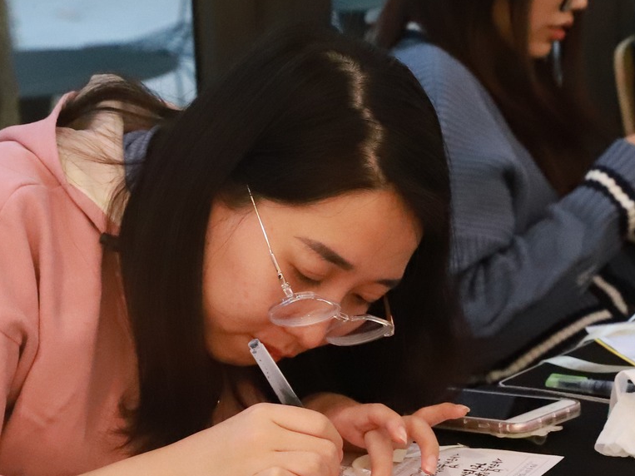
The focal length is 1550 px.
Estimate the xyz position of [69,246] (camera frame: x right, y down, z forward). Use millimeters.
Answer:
(-254, 9, 1586)

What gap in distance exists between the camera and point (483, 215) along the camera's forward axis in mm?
2312

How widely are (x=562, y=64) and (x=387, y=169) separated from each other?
115cm

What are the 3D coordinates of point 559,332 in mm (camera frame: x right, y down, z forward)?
(374, 146, 2394)

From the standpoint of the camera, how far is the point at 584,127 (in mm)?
2583

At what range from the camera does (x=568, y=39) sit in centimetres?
266

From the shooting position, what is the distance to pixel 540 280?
2.31 m

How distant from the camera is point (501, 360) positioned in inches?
93.9

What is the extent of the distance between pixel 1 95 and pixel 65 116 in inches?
45.9

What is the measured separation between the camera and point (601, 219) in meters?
2.38

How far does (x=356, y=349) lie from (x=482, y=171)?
0.59 metres

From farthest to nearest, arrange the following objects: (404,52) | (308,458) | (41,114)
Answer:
1. (41,114)
2. (404,52)
3. (308,458)

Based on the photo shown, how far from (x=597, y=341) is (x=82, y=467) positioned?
0.66 meters

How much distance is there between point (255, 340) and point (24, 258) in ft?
0.81

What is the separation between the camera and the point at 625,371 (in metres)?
1.59

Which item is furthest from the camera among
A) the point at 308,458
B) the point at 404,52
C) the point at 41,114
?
the point at 41,114

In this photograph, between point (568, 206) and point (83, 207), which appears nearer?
point (83, 207)

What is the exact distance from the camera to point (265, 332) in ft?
5.19

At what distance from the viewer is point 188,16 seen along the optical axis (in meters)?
3.20

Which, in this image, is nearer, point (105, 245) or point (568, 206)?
point (105, 245)

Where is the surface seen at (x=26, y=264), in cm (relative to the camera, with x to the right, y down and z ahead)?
(-29, 3, 154)

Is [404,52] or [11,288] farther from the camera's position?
[404,52]

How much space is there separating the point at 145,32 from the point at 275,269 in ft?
5.62
